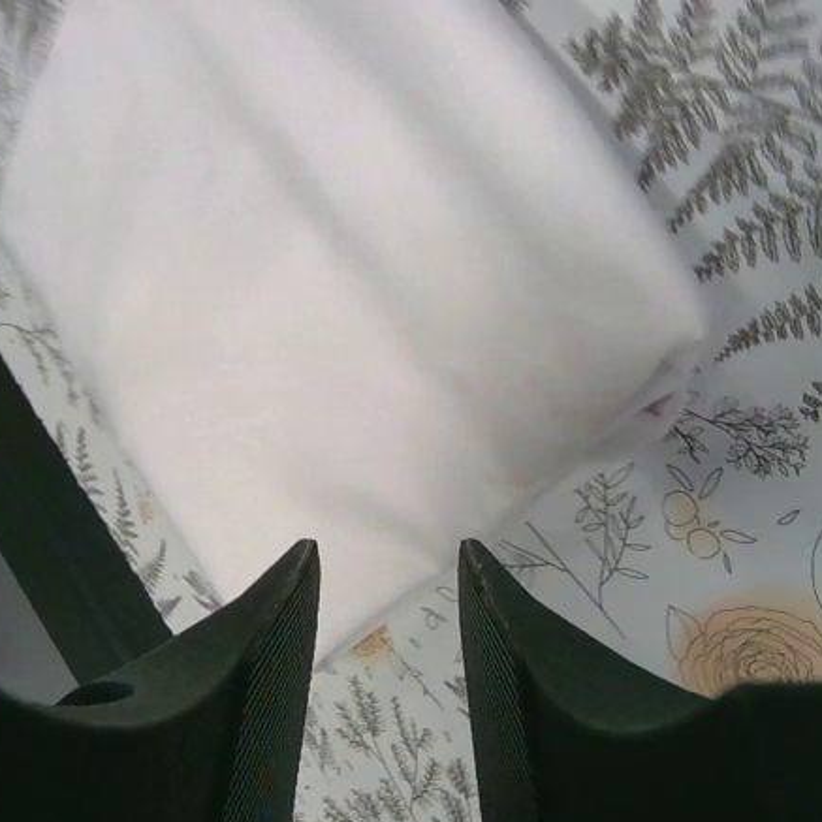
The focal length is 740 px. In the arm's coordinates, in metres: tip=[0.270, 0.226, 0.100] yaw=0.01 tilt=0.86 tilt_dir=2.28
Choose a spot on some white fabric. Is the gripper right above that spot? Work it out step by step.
White fabric: at (352, 273)
Spot straight below the gripper: (516, 491)
Offset right in the picture ≈ -0.050 m
Offset up in the picture ≈ 0.055 m
Picture right, in the arm's axes = (cos(yaw), sin(yaw)) = (cos(0.01), sin(0.01)) = (1.000, 0.010)
Picture up, in the arm's axes = (-sin(yaw), cos(yaw)) = (-0.010, 1.000)
Move = offset right × picture right + offset up × picture up = -0.050 × (1.000, 0.010) + 0.055 × (-0.010, 1.000) = (-0.051, 0.054) m
New position = tip + move = (0.270, 0.226) + (-0.051, 0.054) = (0.219, 0.280) m
Distance to move = √((-0.051)² + 0.054²) = 0.074 m
Lined up (within 0.02 m)? 0.074 ≥ 0.02, so no
